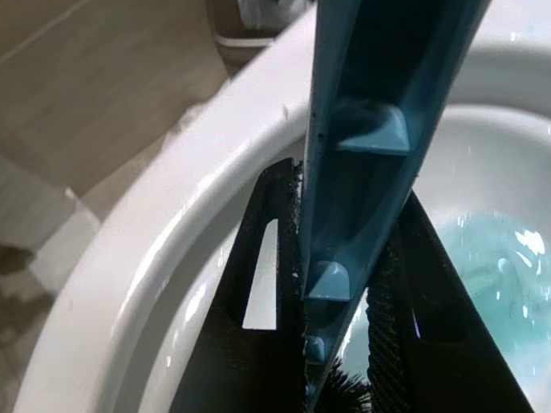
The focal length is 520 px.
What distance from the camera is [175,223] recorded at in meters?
0.271

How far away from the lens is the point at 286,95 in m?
0.292

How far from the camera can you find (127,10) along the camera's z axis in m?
0.590

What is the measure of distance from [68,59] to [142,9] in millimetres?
101

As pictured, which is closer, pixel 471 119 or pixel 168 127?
pixel 471 119

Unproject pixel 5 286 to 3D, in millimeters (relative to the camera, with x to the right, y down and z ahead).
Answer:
(-397, 118, 773)

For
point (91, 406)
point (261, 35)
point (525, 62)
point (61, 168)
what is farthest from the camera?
point (61, 168)

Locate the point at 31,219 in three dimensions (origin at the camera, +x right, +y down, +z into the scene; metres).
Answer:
(-0.315, 0.017, 0.680)

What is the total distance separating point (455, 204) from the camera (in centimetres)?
35.5

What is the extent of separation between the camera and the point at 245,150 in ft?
0.928

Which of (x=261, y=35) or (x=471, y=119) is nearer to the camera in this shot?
(x=471, y=119)

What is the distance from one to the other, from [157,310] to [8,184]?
40.7 cm

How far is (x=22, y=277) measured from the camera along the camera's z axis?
770 mm

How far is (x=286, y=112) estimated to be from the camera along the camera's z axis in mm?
289

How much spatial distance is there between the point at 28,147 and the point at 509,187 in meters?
0.546

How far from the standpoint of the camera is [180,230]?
0.892 ft

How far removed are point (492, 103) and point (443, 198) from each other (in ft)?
0.226

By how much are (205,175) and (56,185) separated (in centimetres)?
48.5

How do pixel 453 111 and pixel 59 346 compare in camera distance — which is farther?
pixel 453 111

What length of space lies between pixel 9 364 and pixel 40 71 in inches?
16.89

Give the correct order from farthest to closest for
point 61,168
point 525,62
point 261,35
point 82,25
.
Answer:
point 61,168, point 82,25, point 261,35, point 525,62

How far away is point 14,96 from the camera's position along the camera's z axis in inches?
22.79

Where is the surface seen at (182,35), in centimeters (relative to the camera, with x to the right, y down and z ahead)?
(-11.7, -21.6, 66.2)
